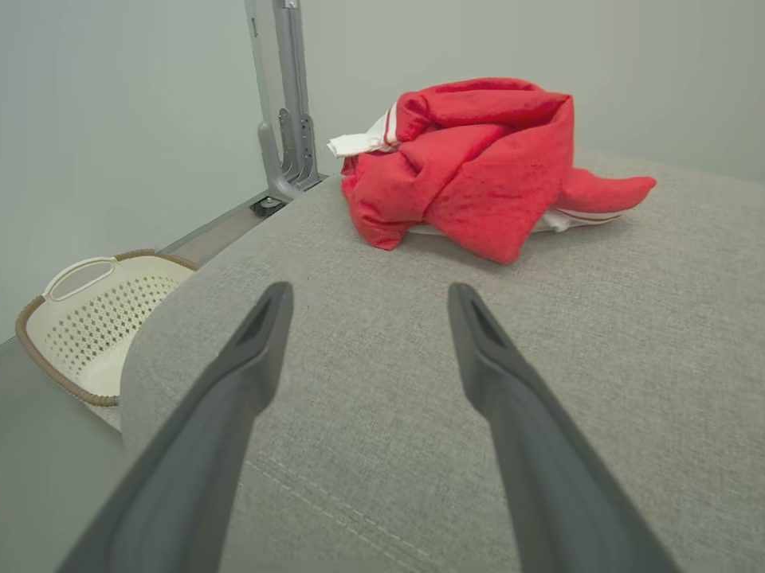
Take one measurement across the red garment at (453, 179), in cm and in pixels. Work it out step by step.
Actual size ~ 15.8 cm
Endpoints: (354, 225), (573, 125)
Size in the image = sqrt((573 - 354)**2 + (225 - 125)**2) = 241 px
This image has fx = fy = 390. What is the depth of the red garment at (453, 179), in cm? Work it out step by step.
Depth = focal length * actual size / size in the image = 390 * 15.8 / 241 = 25.6 cm
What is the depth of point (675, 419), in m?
0.179
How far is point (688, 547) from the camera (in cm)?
14.3
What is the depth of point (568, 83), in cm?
65.1
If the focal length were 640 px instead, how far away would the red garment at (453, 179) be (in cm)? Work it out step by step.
Depth = focal length * actual size / size in the image = 640 * 15.8 / 241 = 42.0 cm
